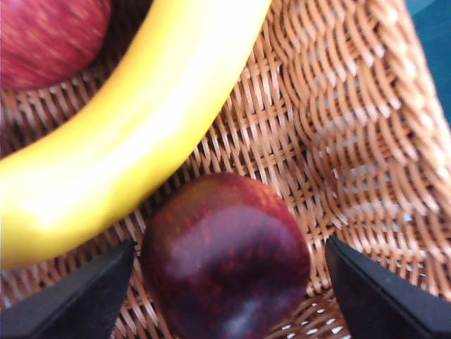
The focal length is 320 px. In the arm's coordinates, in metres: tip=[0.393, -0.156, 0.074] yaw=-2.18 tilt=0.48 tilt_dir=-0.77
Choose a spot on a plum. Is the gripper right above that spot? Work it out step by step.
Plum: at (225, 255)
Spot straight below the gripper: (233, 246)
Error right in the picture: about -0.004 m
Error up in the picture: about 0.001 m
Picture right, in the arm's axes = (cos(yaw), sin(yaw)) = (cos(-2.18), sin(-2.18)) = (-0.572, -0.820)
Picture up, in the arm's axes = (-sin(yaw), cos(yaw)) = (0.820, -0.572)
Move = error right * picture right + error up * picture up = -0.004 * (-0.572, -0.820) + 0.001 * (0.820, -0.572) = (0.003, 0.003) m
Goal = tip + move = (0.393, -0.156) + (0.003, 0.003) = (0.396, -0.153) m
Length of the move = sqrt(0.003^2 + 0.003^2) = 0.004 m
Lined up (within 0.02 m)? 0.004 < 0.02, so yes
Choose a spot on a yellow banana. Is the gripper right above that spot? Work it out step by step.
Yellow banana: at (141, 127)
Spot straight below the gripper: (233, 246)
Error right in the picture: about -0.033 m
Error up in the picture: about 0.043 m
Picture right, in the arm's axes = (cos(yaw), sin(yaw)) = (cos(-2.18), sin(-2.18)) = (-0.572, -0.820)
Picture up, in the arm's axes = (-sin(yaw), cos(yaw)) = (0.820, -0.572)
Move = error right * picture right + error up * picture up = -0.033 * (-0.572, -0.820) + 0.043 * (0.820, -0.572) = (0.054, 0.002) m
Goal = tip + move = (0.393, -0.156) + (0.054, 0.002) = (0.447, -0.154) m
Length of the move = sqrt(0.054^2 + 0.002^2) = 0.054 m
Lined up (within 0.02 m)? 0.054 >= 0.02, so no
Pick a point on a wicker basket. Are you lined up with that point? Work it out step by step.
Wicker basket: at (338, 141)
Spot straight below the gripper: (233, 246)
Error right in the picture: about 0.050 m
Error up in the picture: about 0.044 m
Picture right, in the arm's axes = (cos(yaw), sin(yaw)) = (cos(-2.18), sin(-2.18)) = (-0.572, -0.820)
Picture up, in the arm's axes = (-sin(yaw), cos(yaw)) = (0.820, -0.572)
Move = error right * picture right + error up * picture up = 0.050 * (-0.572, -0.820) + 0.044 * (0.820, -0.572) = (0.007, -0.066) m
Goal = tip + move = (0.393, -0.156) + (0.007, -0.066) = (0.400, -0.222) m
Length of the move = sqrt(0.007^2 + (-0.066)^2) = 0.066 m
Lined up (within 0.02 m)? 0.066 >= 0.02, so no
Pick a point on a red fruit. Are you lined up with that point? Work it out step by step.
Red fruit: at (49, 36)
Spot straight below the gripper: (233, 246)
Error right in the picture: about -0.061 m
Error up in the picture: about 0.071 m
Picture right, in the arm's axes = (cos(yaw), sin(yaw)) = (cos(-2.18), sin(-2.18)) = (-0.572, -0.820)
Picture up, in the arm's axes = (-sin(yaw), cos(yaw)) = (0.820, -0.572)
Move = error right * picture right + error up * picture up = -0.061 * (-0.572, -0.820) + 0.071 * (0.820, -0.572) = (0.093, 0.009) m
Goal = tip + move = (0.393, -0.156) + (0.093, 0.009) = (0.486, -0.147) m
Length of the move = sqrt(0.093^2 + 0.009^2) = 0.093 m
Lined up (within 0.02 m)? 0.093 >= 0.02, so no
